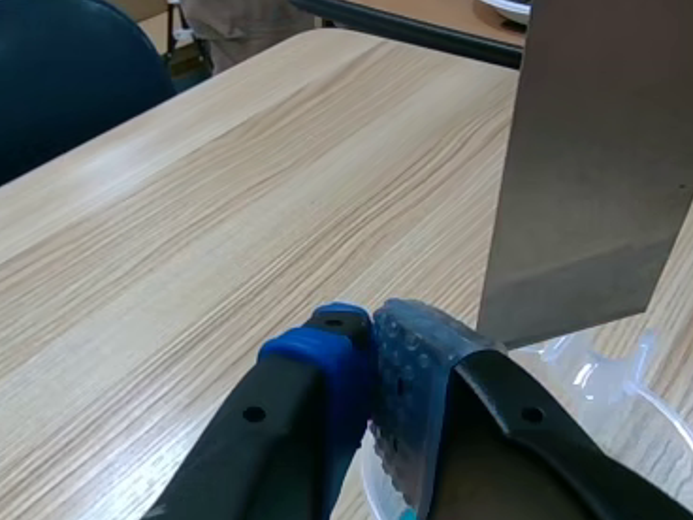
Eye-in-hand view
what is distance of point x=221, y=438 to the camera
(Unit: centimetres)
8.5 cm, roughly.
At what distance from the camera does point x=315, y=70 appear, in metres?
I'd say 0.629 m.
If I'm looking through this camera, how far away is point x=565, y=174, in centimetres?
I'd estimate 13.6 cm.
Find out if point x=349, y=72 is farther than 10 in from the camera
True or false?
true
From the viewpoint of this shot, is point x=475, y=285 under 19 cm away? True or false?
false
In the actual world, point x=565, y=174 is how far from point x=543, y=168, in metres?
~0.005 m
